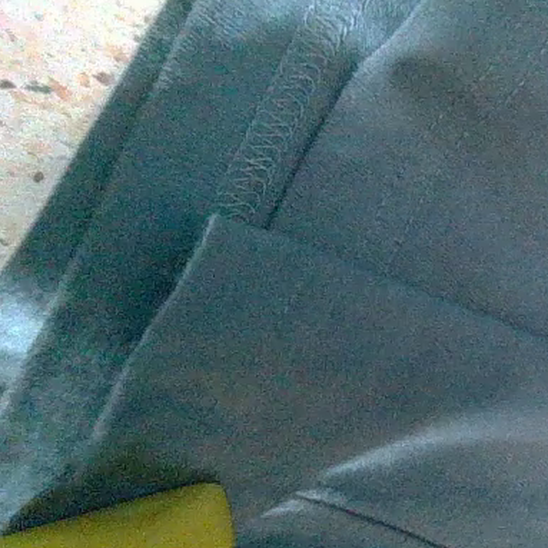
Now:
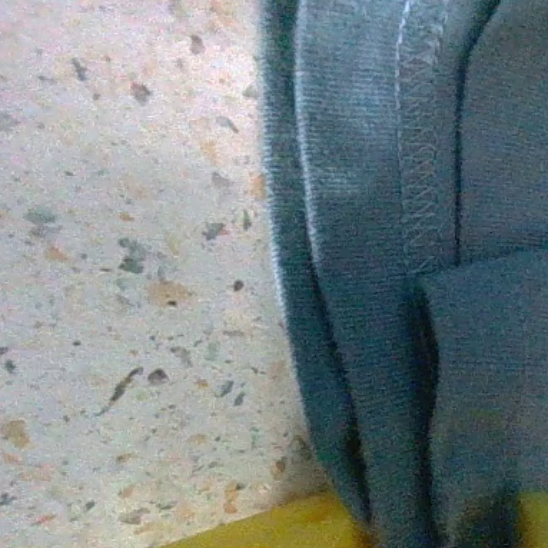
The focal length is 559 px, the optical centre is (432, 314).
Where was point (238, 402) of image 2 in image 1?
out of view
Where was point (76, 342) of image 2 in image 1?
out of view
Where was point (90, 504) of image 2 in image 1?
out of view
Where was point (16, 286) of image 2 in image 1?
out of view
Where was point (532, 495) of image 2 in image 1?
on the gripper
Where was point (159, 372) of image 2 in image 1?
out of view
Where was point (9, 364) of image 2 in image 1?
out of view
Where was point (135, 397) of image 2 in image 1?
out of view
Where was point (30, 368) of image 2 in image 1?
out of view
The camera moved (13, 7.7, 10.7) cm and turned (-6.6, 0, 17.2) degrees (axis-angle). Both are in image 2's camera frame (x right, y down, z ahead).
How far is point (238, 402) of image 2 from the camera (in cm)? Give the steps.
In image 1: out of view, so can't triangulate
Estimated depth ≈ 8.0 cm
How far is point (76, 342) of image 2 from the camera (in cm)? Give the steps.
In image 1: out of view, so can't triangulate
Estimated depth ≈ 6.9 cm
